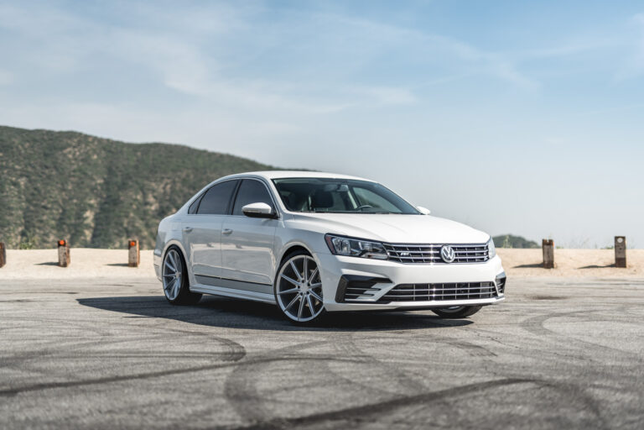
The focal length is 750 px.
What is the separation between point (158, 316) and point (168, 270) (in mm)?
1896

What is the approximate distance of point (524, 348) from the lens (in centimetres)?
661

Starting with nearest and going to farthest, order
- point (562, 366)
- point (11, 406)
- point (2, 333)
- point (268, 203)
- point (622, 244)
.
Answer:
point (11, 406)
point (562, 366)
point (2, 333)
point (268, 203)
point (622, 244)

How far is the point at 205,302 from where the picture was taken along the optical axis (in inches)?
451

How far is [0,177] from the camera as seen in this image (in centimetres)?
7325

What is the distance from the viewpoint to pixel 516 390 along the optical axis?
486 cm

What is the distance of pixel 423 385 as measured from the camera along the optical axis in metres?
4.98

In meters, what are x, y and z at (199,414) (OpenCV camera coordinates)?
(-0.69, 1.12, 4.22)

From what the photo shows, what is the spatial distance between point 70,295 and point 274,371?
8.24 m

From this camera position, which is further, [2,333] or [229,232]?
[229,232]

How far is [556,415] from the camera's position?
13.8 feet

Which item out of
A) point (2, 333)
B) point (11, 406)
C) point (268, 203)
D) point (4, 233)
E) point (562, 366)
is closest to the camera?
point (11, 406)

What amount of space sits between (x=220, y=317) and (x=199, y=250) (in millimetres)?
1373

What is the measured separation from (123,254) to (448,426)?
23364mm

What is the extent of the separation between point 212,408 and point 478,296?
14.9 ft

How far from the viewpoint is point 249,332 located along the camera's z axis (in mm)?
7664

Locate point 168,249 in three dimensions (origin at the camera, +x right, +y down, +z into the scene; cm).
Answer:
(-230, 51, 1120)

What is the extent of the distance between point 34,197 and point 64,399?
236ft

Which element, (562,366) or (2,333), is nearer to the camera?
(562,366)

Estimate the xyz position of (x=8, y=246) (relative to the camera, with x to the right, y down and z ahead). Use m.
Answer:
(-15.91, 1.60, 38.09)

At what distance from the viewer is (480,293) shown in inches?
325

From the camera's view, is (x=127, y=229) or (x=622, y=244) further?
(x=127, y=229)

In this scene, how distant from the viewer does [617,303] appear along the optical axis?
11102 millimetres
